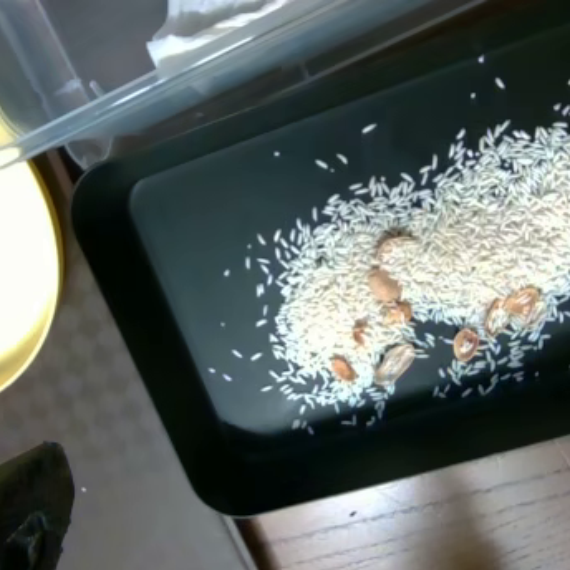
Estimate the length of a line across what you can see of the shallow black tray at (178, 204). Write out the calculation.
Actual span: about 20.2 cm
Edge pixels: (370, 60), (474, 456)
Span in pixels = sqrt((474 - 370)^2 + (456 - 60)^2) = 409 px
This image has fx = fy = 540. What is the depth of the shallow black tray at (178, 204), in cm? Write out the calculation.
Distance = focal length * actual span / span in pixels = 540 * 20.2 / 409 = 26.7 cm
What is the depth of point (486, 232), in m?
0.27
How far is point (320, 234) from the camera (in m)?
0.27
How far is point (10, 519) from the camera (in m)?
0.08
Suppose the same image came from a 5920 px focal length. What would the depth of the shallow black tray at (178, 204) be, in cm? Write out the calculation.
Distance = focal length * actual span / span in pixels = 5920 * 20.2 / 409 = 292.4 cm
